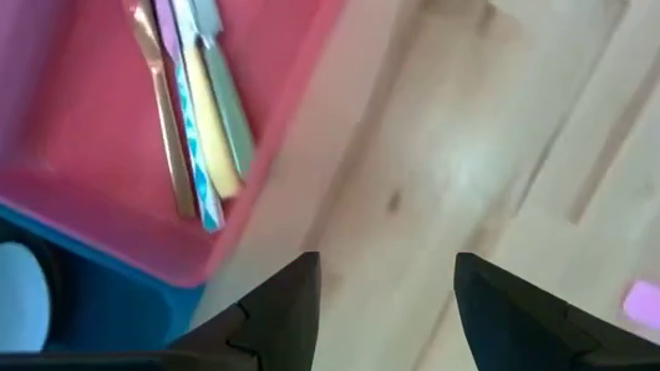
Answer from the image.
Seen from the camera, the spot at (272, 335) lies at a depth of 2.5 inches.
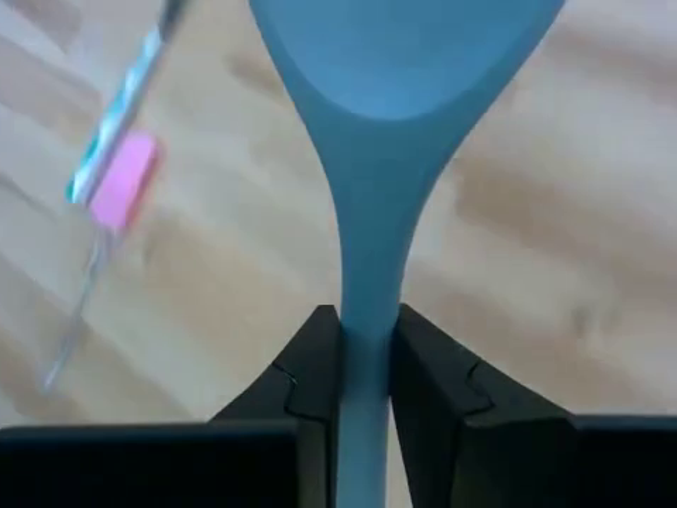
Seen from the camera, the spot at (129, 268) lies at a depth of 10.9 inches.
